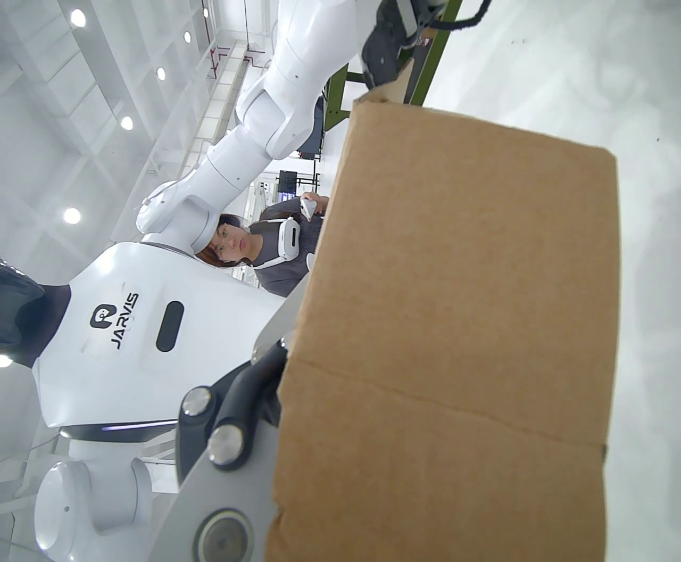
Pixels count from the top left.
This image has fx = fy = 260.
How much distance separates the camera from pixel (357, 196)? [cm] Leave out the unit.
6.3
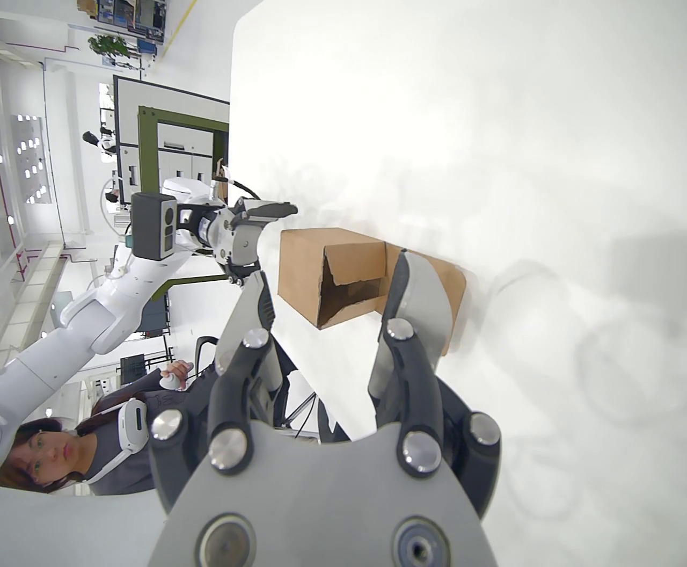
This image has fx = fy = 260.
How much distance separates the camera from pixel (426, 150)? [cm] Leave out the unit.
22.1
